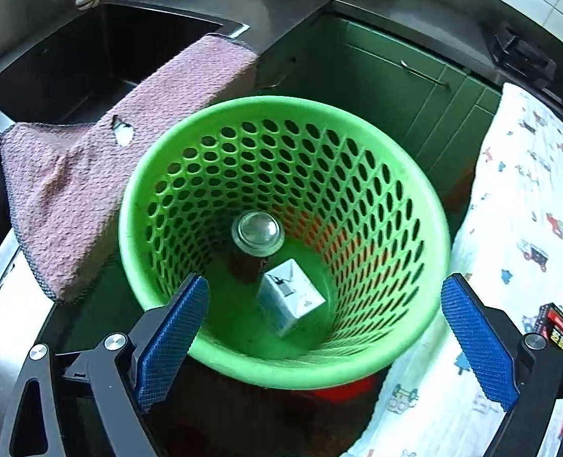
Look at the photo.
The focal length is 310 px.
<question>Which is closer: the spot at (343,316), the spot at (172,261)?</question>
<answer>spot at (172,261)</answer>
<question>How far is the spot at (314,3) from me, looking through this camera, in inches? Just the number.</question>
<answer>21.0</answer>
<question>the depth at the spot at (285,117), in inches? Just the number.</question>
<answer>12.3</answer>
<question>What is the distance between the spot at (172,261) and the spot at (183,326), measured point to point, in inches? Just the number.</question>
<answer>8.6</answer>
